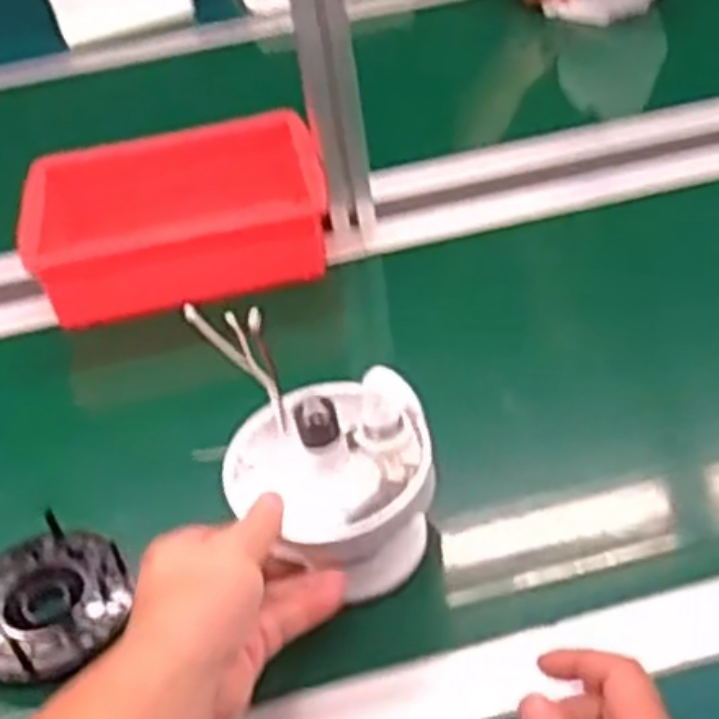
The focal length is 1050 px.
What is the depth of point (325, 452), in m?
0.58
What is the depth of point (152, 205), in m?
0.88
